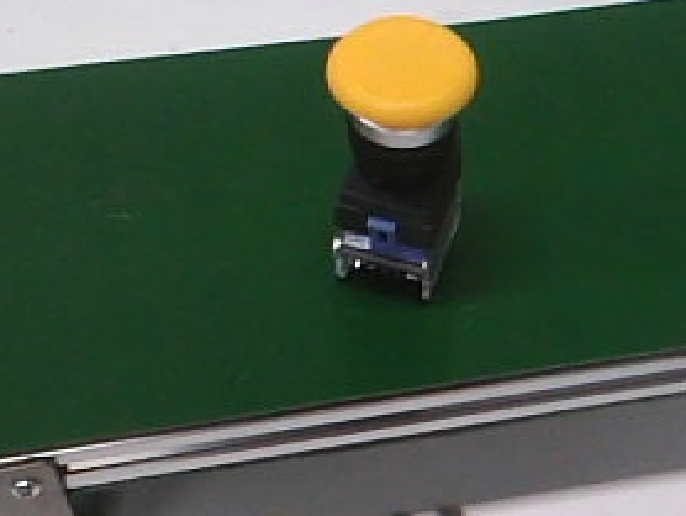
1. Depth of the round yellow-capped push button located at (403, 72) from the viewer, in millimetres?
~300 millimetres.
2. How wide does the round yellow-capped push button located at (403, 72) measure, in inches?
~1.5 inches.
